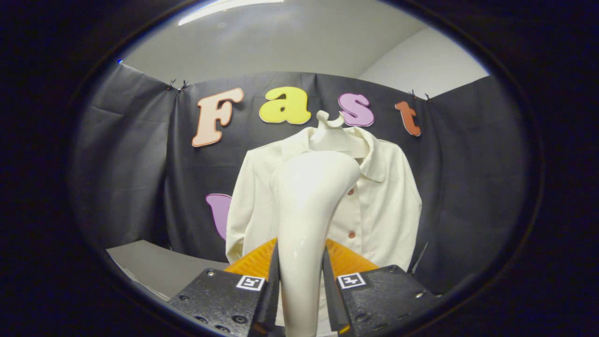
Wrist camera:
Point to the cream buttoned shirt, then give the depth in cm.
[388, 206], 27 cm

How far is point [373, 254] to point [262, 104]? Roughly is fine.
77 cm

